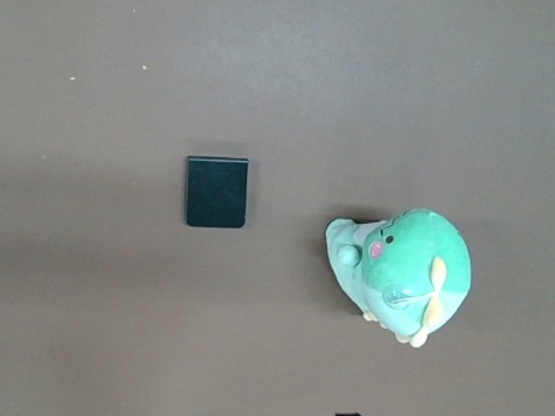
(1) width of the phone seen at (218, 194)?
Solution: Close to 7.3 cm.
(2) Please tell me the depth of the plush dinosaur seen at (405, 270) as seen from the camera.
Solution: Approximately 48.7 cm.
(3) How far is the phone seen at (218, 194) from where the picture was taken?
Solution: Maybe 63.1 cm.
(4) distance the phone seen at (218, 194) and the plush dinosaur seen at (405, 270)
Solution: It comes to 23.8 cm.
